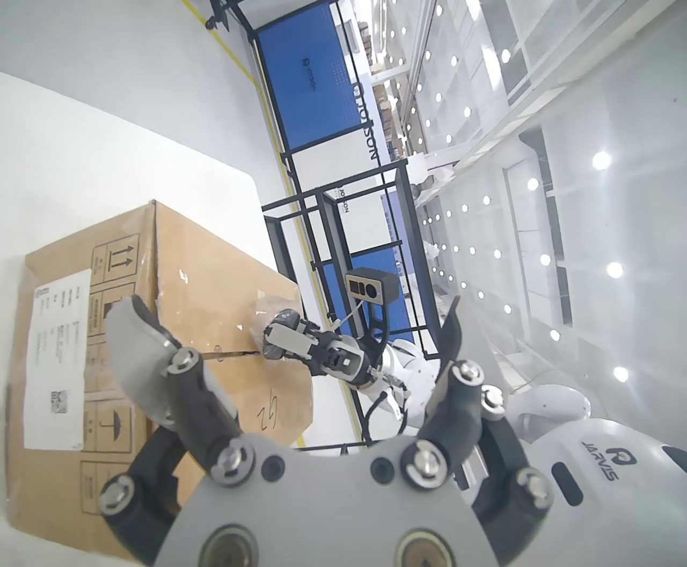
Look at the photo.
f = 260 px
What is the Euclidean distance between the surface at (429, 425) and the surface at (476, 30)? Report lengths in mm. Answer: 5810
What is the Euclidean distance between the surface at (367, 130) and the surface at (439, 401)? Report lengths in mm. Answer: 3399
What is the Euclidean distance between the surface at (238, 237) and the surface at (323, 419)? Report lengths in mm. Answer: 2421
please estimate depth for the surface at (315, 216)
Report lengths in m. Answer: 3.117
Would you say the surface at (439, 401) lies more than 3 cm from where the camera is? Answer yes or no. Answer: yes
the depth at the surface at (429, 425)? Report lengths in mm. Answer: 69
